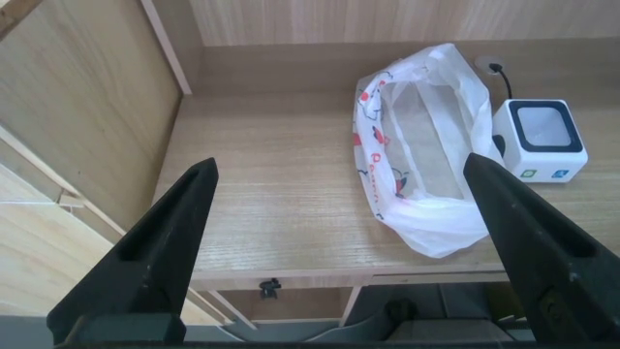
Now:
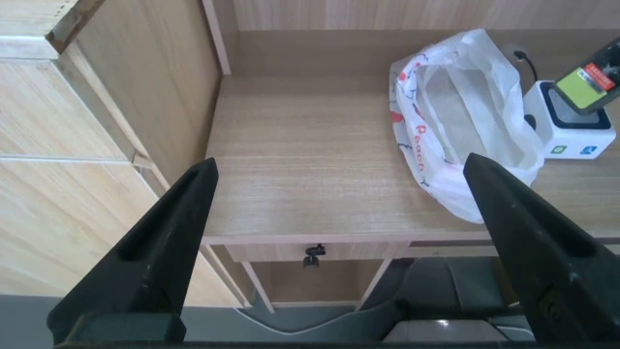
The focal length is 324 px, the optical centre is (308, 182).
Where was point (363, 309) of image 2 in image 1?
[348, 325]
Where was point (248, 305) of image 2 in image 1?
[229, 322]
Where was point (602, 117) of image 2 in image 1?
[573, 139]
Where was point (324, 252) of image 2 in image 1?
[279, 285]
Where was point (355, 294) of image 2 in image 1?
[336, 312]
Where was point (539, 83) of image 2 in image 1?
[508, 102]
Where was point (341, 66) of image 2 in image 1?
[307, 83]
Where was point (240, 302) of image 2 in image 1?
[219, 321]
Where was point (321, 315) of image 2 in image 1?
[304, 332]
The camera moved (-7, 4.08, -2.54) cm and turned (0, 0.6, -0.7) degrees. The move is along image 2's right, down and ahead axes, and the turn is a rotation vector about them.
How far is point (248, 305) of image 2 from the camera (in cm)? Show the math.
Same point in image 1: (229, 322)
Lens distortion: small
Without the rotation = (229, 322) rotated by (0, -0.6, 0.7) degrees = (224, 321)
Parallax in x = 224 - 248 = -24 px
Pixels from centre = 224 - 308 = -84 px
Depth = (focal length * move right - pixels from centre * move ahead) / parallax = (324 * (-7) - (-84) * (-2.54)) / (-24) = (-2268 - 213.36) / (-24) = -2481.36 / (-24) = 103.4 cm
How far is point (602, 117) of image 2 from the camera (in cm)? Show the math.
Same point in image 1: (573, 139)
Lens distortion: small
Without the rotation = (573, 139) rotated by (0, -0.6, 0.7) degrees = (568, 143)
Parallax in x = 568 - 602 = -34 px
Pixels from centre = 568 - 308 = 260 px
Depth = (focal length * move right - pixels from centre * move ahead) / parallax = (324 * (-7) - 260 * (-2.54)) / (-34) = (-2268 - (-660.4)) / (-34) = -1607.6 / (-34) = 47.3 cm
